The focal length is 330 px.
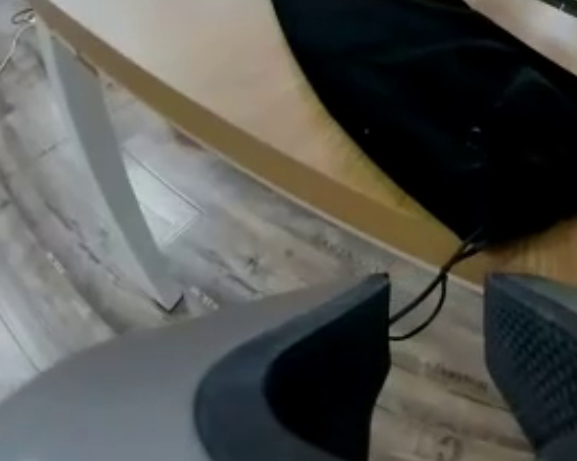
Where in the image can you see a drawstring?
[442,280]

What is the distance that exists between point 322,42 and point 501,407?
3.019 ft

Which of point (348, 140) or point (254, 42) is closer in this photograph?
point (348, 140)

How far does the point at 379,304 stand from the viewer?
0.352 ft

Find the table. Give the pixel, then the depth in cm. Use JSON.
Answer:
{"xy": [175, 38], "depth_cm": 19.6}

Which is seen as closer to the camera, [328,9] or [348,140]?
[348,140]

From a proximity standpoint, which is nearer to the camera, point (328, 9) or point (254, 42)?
point (254, 42)

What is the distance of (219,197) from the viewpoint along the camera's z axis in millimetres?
1104

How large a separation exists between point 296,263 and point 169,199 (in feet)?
1.43

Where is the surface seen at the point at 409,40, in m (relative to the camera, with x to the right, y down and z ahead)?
(0.081, -0.139, 0.206)

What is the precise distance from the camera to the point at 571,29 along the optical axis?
0.36 meters

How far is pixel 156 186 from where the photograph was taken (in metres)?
1.12

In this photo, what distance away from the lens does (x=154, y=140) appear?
48.50 inches

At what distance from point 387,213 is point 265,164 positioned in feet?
0.20

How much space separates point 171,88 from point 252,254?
0.84m

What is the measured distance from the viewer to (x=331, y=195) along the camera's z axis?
14.2 cm

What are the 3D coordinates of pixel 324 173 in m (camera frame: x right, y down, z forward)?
(0.014, -0.023, 0.137)

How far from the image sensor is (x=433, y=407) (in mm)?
746

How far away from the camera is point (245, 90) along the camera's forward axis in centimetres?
16.8
